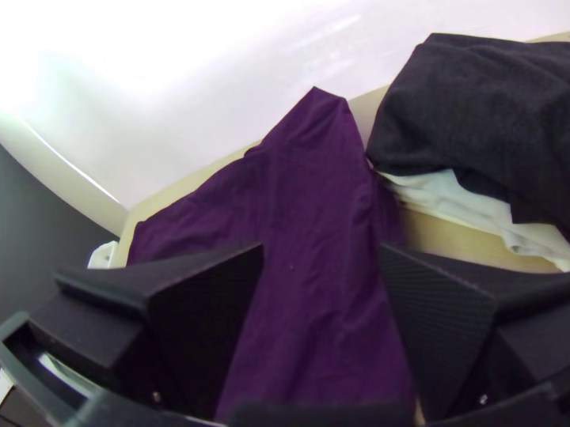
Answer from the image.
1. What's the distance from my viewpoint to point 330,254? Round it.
That's 27 cm.
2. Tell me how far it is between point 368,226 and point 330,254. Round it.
Best guess: 6 cm.
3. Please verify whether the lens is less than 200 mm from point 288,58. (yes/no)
No.
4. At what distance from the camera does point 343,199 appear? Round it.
28 cm from the camera.
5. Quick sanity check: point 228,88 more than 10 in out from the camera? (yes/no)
Yes.
